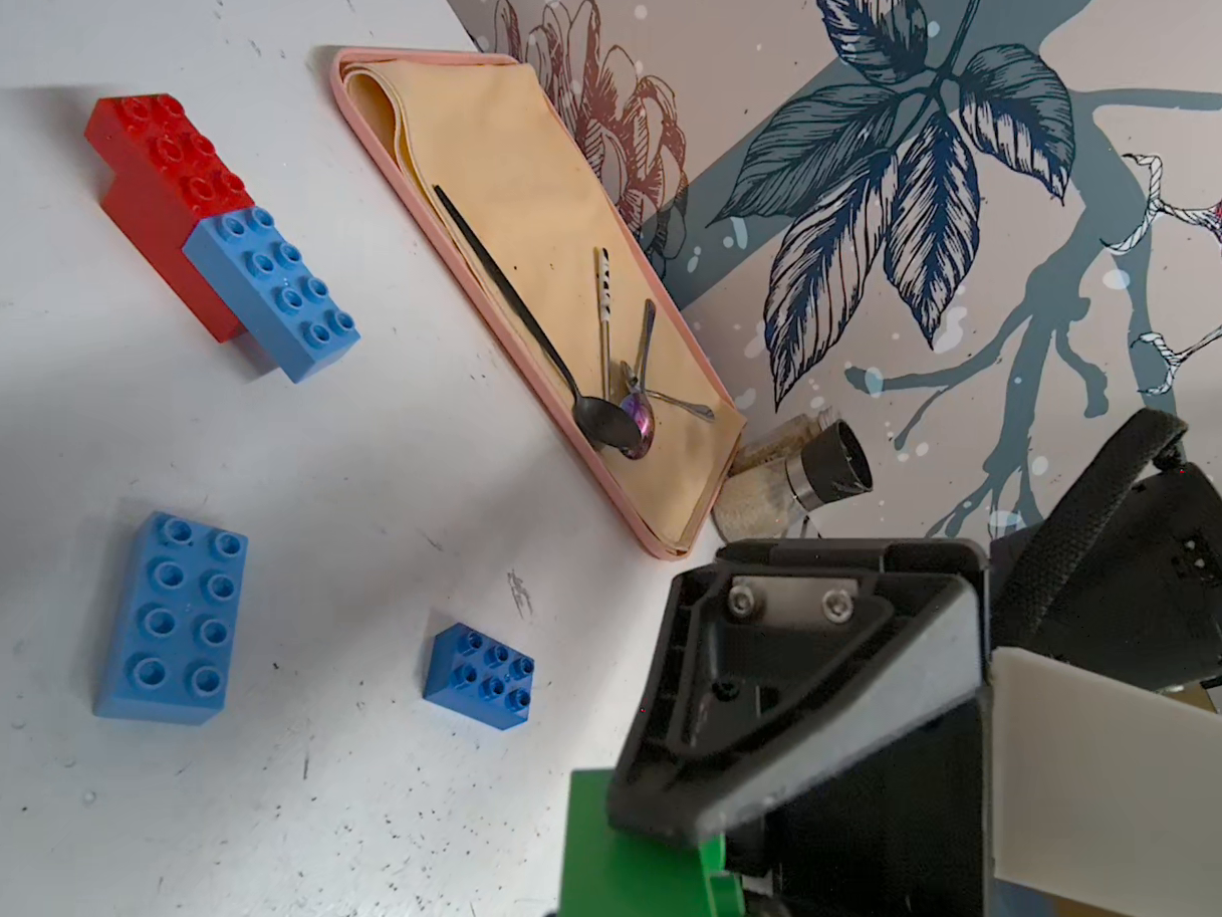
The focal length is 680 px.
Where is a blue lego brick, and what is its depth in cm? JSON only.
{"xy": [476, 672], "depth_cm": 31.6}
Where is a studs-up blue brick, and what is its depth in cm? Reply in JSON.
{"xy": [168, 668], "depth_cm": 21.8}
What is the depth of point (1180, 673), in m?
0.20
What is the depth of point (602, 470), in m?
0.48
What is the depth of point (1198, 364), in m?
0.60
